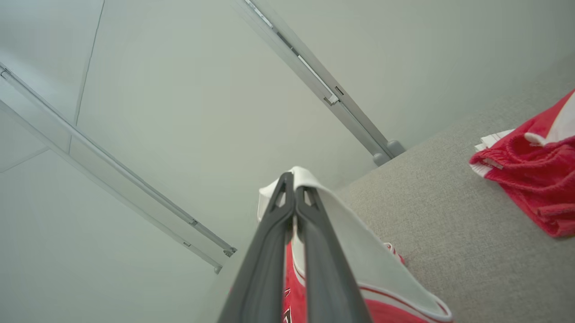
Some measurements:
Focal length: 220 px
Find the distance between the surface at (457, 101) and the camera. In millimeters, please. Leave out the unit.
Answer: 613
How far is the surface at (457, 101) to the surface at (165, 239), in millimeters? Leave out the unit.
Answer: 1279
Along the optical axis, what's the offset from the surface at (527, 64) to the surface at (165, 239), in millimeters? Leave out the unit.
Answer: 519
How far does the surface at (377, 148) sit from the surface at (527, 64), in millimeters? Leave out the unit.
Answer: 427
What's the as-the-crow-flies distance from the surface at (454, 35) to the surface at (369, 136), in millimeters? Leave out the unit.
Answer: 335
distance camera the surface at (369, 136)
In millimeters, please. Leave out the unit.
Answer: 720
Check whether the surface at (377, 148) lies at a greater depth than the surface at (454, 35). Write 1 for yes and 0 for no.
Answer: 1
